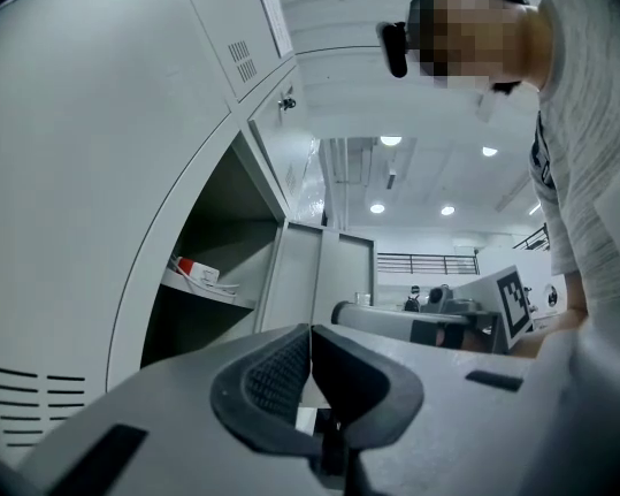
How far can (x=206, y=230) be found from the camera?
550 millimetres

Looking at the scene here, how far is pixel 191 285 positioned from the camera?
0.222 metres

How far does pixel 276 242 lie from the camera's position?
42.2cm

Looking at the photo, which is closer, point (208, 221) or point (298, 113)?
point (298, 113)

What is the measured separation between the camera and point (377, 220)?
6.032 m

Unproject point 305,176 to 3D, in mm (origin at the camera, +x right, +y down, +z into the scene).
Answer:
(-19, -294, 684)

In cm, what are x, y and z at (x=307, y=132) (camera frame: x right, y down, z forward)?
(-0.9, -43.1, 57.8)

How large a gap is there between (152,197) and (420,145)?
4.827 meters

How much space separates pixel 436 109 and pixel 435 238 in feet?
19.186

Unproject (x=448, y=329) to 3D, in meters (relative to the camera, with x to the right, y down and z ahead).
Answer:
(0.095, 0.057, 0.096)

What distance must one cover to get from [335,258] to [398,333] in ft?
1.087

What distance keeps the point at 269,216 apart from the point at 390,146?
4.403 m

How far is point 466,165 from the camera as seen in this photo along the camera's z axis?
3.267 meters

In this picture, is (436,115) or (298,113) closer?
(298,113)

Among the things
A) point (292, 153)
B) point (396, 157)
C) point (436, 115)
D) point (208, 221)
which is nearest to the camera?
point (292, 153)

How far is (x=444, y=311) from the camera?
133 millimetres

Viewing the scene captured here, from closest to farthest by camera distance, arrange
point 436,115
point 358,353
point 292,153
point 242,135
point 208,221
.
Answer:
point 358,353
point 242,135
point 292,153
point 208,221
point 436,115

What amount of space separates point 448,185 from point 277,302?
575.4cm

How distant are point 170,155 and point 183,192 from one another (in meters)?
0.038

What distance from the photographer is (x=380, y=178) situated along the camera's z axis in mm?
4509

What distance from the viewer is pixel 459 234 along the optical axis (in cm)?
542.2

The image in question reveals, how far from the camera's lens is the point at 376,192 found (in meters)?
4.977

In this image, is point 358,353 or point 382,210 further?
point 382,210
